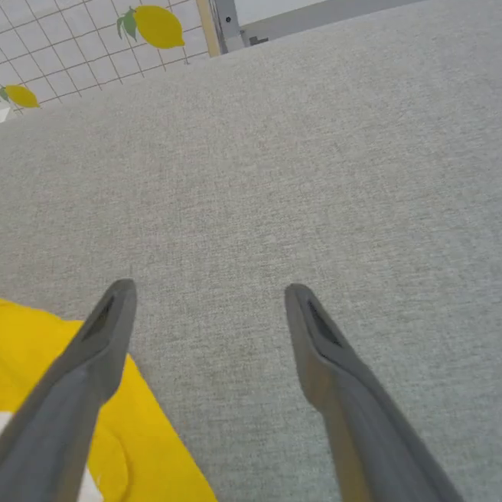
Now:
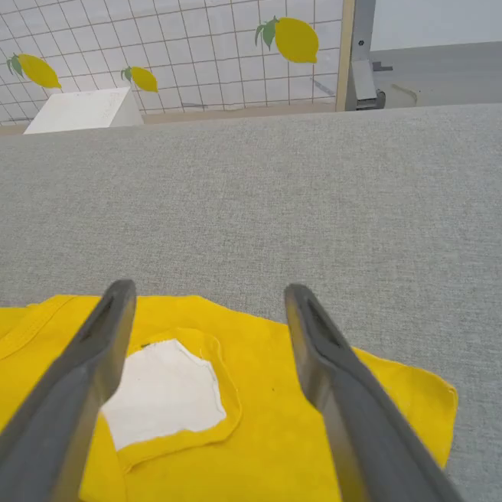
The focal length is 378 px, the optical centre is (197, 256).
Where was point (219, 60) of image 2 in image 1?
[90, 62]
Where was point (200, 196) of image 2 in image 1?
[18, 178]
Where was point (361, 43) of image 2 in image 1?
[228, 19]
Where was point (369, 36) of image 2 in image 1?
[233, 11]
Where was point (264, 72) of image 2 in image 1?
[138, 64]
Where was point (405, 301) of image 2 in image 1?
[206, 224]
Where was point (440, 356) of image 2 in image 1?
[238, 268]
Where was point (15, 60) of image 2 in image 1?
out of view
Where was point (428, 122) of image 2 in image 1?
[240, 56]
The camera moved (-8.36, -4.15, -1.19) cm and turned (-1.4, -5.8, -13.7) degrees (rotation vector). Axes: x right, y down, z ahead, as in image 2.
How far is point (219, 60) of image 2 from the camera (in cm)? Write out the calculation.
Same point in image 1: (90, 62)
Lens distortion: small
Corrected for the turn = (90, 62) rotated by (1.4, 5.8, 13.7) degrees = (178, 38)
Parallax in x = 178 - 219 = -41 px
Pixels from centre = 178 - 197 = -19 px
Depth = (focal length × move right - pixels from centre × move ahead) / parallax = (378 × (-8.36) - (-19) × (-1.19)) / (-41) = (-3160.08 - 22.61) / (-41) = -3182.69 / (-41) = 77.6 cm
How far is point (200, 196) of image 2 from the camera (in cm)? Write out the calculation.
Same point in image 1: (18, 178)
Lens distortion: small
Corrected for the turn = (18, 178) rotated by (1.4, 5.8, 13.7) degrees = (85, 137)
Parallax in x = 85 - 200 = -115 px
Pixels from centre = 85 - 197 = -112 px
Depth = (focal length × move right - pixels from centre × move ahead) / parallax = (378 × (-8.36) - (-112) × (-1.19)) / (-115) = (-3160.08 - 133.28) / (-115) = -3293.36 / (-115) = 28.6 cm
